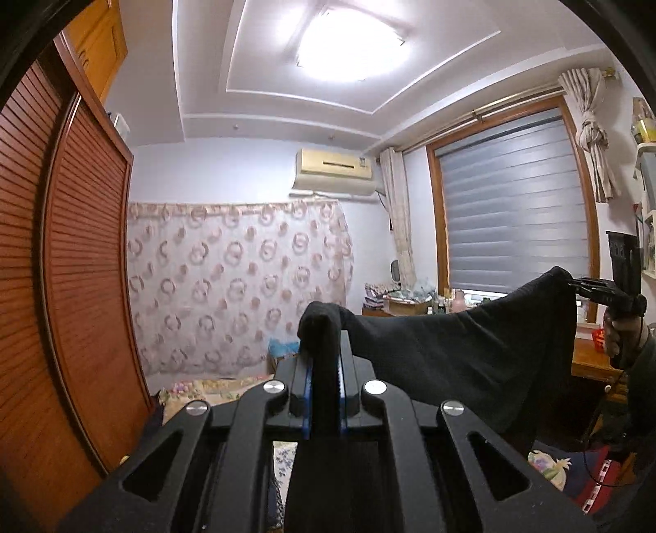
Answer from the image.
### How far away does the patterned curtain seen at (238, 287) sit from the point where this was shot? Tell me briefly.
Somewhere near 2.14 metres.

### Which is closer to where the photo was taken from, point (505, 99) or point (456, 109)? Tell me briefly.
point (505, 99)

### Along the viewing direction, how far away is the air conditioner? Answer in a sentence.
It's roughly 2.29 metres from the lens.

